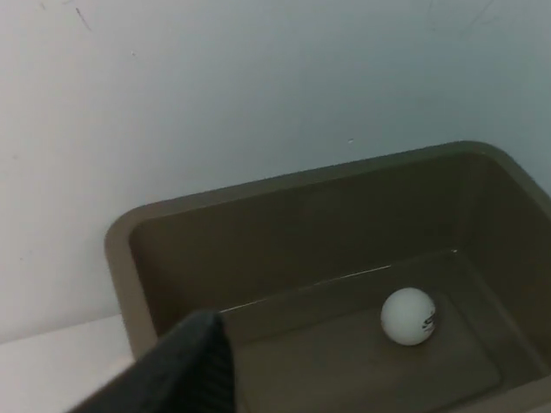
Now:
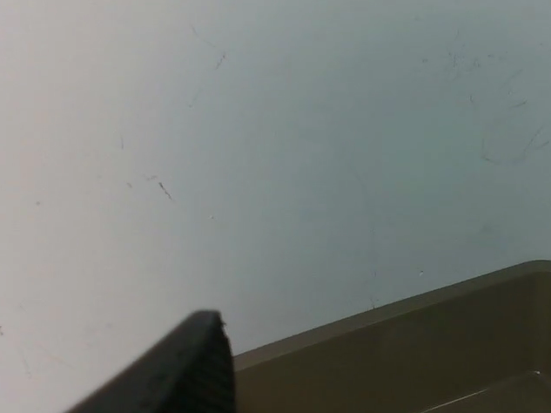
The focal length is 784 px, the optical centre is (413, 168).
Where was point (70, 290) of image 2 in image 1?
out of view
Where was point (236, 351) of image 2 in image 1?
[150, 199]
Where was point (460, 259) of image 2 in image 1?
[391, 130]
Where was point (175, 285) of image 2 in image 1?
[87, 123]
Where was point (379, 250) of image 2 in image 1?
[309, 112]
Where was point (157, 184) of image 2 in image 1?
[73, 10]
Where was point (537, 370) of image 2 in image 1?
[455, 248]
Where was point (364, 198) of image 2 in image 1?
[298, 54]
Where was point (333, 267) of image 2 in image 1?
[259, 124]
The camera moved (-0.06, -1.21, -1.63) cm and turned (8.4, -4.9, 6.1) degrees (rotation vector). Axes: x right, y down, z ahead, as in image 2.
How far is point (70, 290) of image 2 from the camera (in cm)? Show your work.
Match in image 1: out of view, so can't triangulate
Depth ≈ 46.2 cm
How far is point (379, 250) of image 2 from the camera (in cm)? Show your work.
Match in image 1: (309, 112)
Lens distortion: small
Without the rotation = (309, 112) rotated by (-8.4, 4.9, -6.1) degrees = (377, 235)
Disparity in y = 235 − 250 = -15 px
Pixels from centre = 235 − 168 = 67 px
Depth = (focal length × move down − pixels from centre × move ahead) / disparity = (784 × (-1.21) − 67 × (-1.63)) / (-15) = (-948.64 − (-109.21)) / (-15) = -839.43 / (-15) = 56.0 cm
